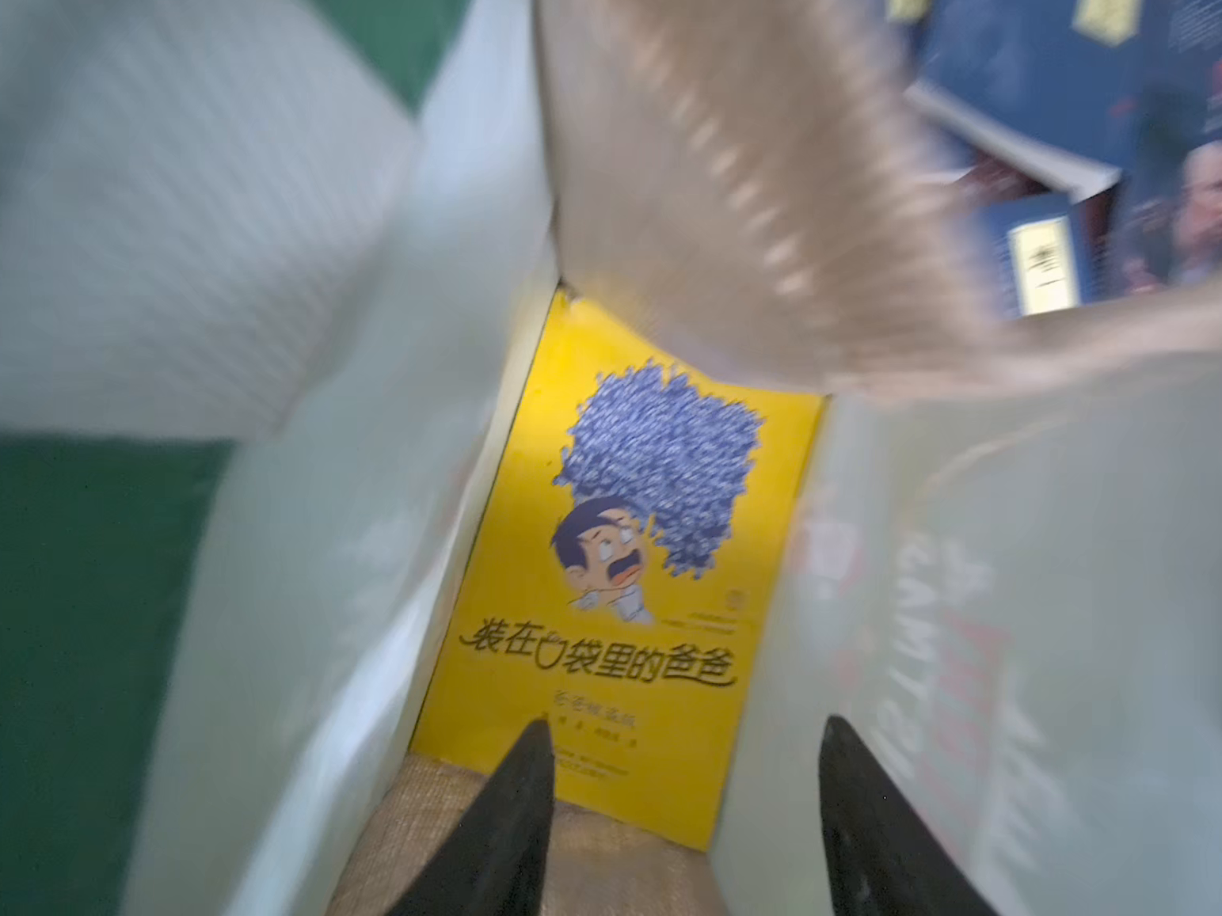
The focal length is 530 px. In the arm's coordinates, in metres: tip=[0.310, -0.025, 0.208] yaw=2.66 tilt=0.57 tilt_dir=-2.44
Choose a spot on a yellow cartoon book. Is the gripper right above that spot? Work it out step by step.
Yellow cartoon book: at (626, 557)
Spot straight below the gripper: (605, 569)
Offset right in the image ~ 0.010 m
Offset up in the image ~ 0.005 m
Image right, in the arm's axes = (cos(yaw), sin(yaw)) = (cos(2.66), sin(2.66)) = (-0.886, 0.463)
Image up, in the arm's axes = (-sin(yaw), cos(yaw)) = (-0.463, -0.886)
Move = offset right * image right + offset up * image up = 0.010 * (-0.886, 0.463) + 0.005 * (-0.463, -0.886) = (-0.011, 0.000) m
New position = tip + move = (0.310, -0.025) + (-0.011, 0.000) = (0.299, -0.025) m
Distance to move = sqrt((-0.011)**2 + 0.000**2) = 0.011 m
Lined up (within 0.02 m)? 0.011 < 0.02, so yes
